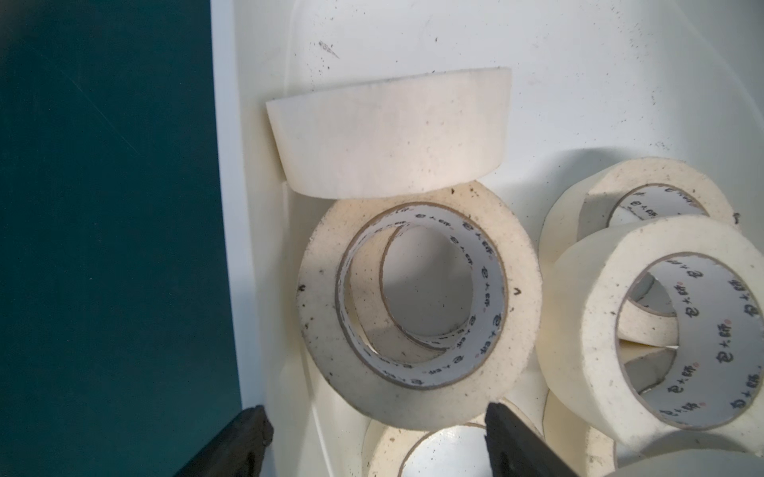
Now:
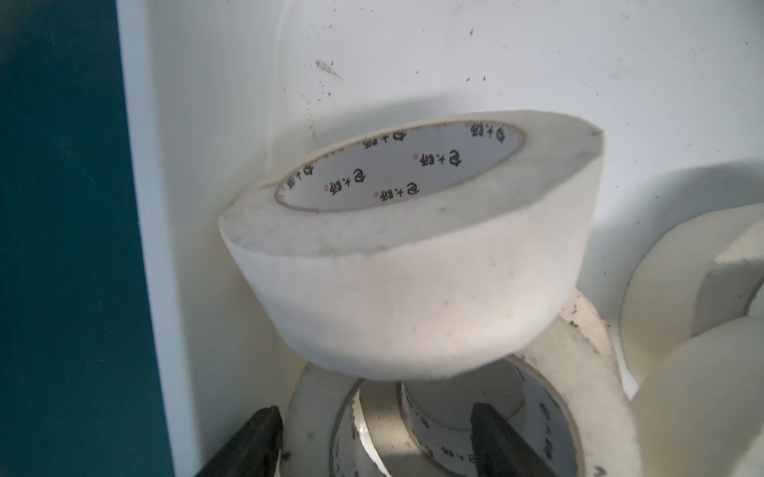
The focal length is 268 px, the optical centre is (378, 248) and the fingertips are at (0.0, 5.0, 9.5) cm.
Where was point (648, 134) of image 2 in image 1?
[552, 123]
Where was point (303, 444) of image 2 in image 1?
[316, 277]
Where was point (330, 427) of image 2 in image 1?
[337, 265]
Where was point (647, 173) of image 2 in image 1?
[552, 149]
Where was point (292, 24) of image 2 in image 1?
[303, 10]
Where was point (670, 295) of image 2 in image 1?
[565, 221]
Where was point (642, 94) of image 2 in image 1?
[547, 96]
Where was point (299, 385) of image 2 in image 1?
[314, 234]
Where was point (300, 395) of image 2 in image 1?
[315, 241]
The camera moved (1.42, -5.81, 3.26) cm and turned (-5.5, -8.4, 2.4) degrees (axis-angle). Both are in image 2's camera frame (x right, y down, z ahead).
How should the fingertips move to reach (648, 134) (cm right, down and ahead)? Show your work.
In image 1: (552, 123)
Lens distortion: small
Without the rotation = (552, 123) rotated by (5.5, 8.4, -2.4) degrees = (620, 63)
Disparity in y = 63 - 134 = -71 px
Pixels from centre = 63 - 248 = -185 px
Depth = (focal length * move down - pixels from centre * move ahead) / disparity = (268 * (-5.81) - (-185) * 3.26) / (-71) = (-1557.08 - (-603.1)) / (-71) = -953.98 / (-71) = 13.4 cm
Right of the camera ~ 13.6 cm
Down from the camera ~ -5.4 cm
From the fingertips = (right, down, depth) - fingertips = (13.6, -5.4, 13.4) - (0.0, 5.0, 9.5) = (13.6, -10.4, 3.9) cm
Between the fingers? no
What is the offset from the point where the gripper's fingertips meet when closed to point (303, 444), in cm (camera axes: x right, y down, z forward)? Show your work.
In image 1: (316, 277)
Lens distortion: small
Without the rotation = (316, 277) rotated by (5.5, 8.4, -2.4) degrees = (357, 252)
Disparity in y = 252 - 444 = -192 px
Pixels from centre = 252 - 248 = 4 px
Depth = (focal length * move down - pixels from centre * move ahead) / disparity = (268 * (-5.81) - 4 * 3.26) / (-192) = (-1557.08 - 13.04) / (-192) = -1570.12 / (-192) = 8.2 cm
Right of the camera ~ -2.3 cm
Down from the camera ~ 5.6 cm
From the fingertips = (right, down, depth) - fingertips = (-2.3, 5.6, 8.2) - (0.0, 5.0, 9.5) = (-2.3, 0.6, -1.3) cm
Between the fingers? maybe
